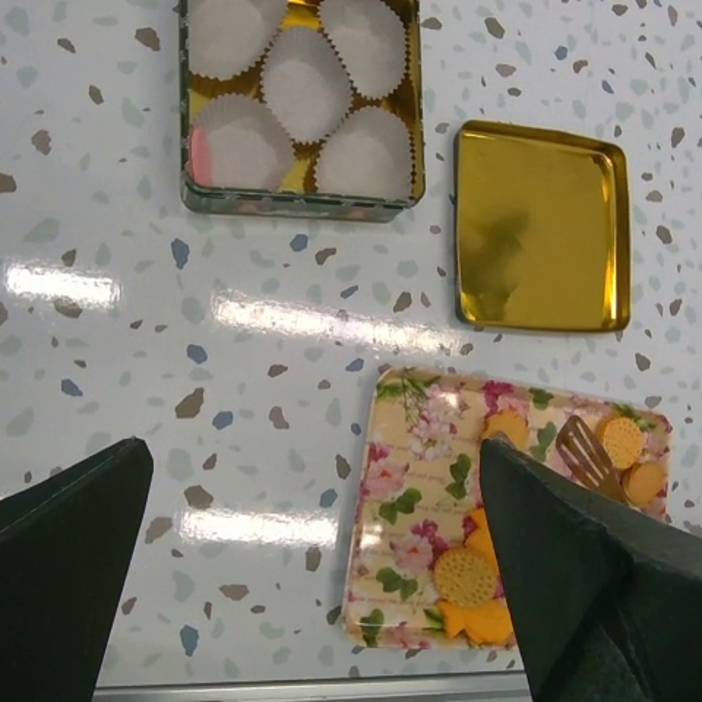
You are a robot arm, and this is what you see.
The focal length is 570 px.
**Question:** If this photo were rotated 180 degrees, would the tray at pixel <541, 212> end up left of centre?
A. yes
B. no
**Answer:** A.

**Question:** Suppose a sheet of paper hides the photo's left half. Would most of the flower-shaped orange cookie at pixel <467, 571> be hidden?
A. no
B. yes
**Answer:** A.

